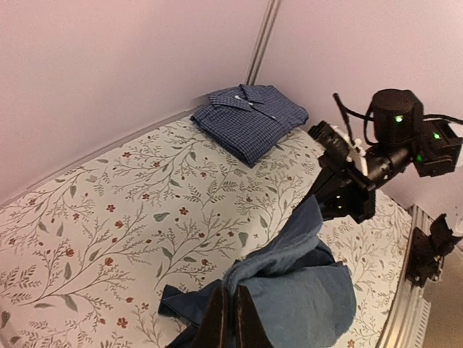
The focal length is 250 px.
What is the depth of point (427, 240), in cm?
48.8
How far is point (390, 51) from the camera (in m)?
0.522
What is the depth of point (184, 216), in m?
0.458
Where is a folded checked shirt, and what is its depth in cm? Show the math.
Location: (249, 119)
Edges: (216, 91), (279, 140)
Span in pixels = √((279 − 216)² + (140 − 91)²) = 80 px
True span ≈ 22.1 cm
Depth = focal length × true span ÷ span in pixels = 250 × 22.1 ÷ 80 = 69.1 cm
